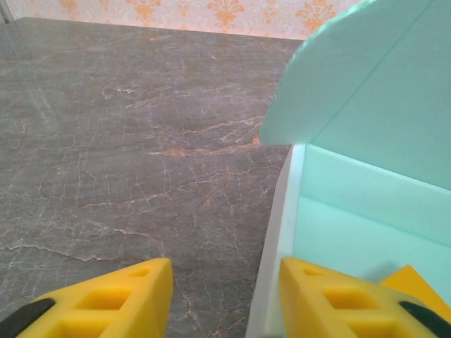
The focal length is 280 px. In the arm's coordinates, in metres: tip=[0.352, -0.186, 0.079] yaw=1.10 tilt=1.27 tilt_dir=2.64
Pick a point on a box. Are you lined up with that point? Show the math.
Box: at (366, 141)
Going straight down, the gripper lands at: (217, 336)
Gap right in the picture ≈ 0.070 m
Gap up in the picture ≈ 0.065 m
Picture right, in the arm's axes = (cos(yaw), sin(yaw)) = (cos(1.10), sin(1.10)) = (0.454, 0.891)
Picture up, in the arm's axes = (-sin(yaw), cos(yaw)) = (-0.891, 0.454)
Move = gap right × picture right + gap up × picture up = 0.070 × (0.454, 0.891) + 0.065 × (-0.891, 0.454) = (-0.026, 0.092) m
New position = tip + move = (0.352, -0.186) + (-0.026, 0.092) = (0.326, -0.094) m
Distance to move = √((-0.026)² + 0.092²) = 0.096 m
Lined up (within 0.02 m)? 0.096 ≥ 0.02, so no
